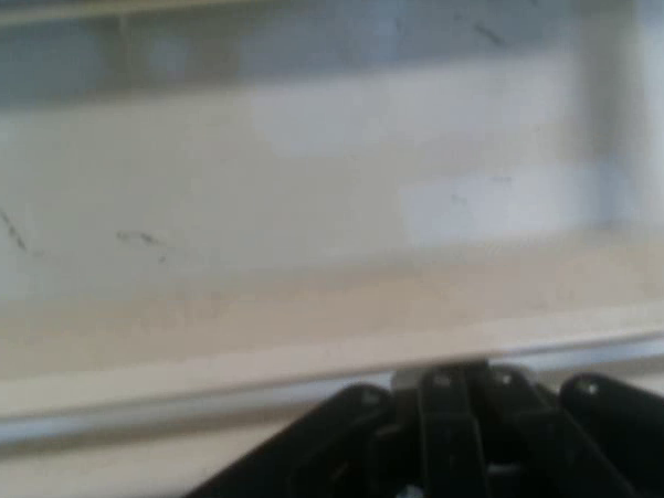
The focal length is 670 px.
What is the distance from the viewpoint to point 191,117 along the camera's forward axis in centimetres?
34.8

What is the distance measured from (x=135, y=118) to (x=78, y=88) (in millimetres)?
33

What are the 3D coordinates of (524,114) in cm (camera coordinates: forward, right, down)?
(35.6, 10.2, -7.1)

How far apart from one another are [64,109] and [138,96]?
0.038 metres

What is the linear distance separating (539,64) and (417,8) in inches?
2.83

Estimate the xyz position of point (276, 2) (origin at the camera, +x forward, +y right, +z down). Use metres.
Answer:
(0.354, -0.029, -0.130)

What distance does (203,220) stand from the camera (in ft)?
1.127

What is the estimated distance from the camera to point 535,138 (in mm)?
355

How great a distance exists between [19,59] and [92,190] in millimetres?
79

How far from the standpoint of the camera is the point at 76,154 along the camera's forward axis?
0.344 meters

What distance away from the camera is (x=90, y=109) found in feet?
1.137

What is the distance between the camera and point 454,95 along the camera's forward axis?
0.355 m

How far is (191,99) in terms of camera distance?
0.349m

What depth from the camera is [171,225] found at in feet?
1.125

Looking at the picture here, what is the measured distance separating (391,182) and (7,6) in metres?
0.220

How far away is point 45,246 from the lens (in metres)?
0.340

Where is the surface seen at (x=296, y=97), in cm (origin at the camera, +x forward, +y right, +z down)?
(35.1, -1.9, -8.0)

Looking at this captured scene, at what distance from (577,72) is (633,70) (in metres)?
0.030
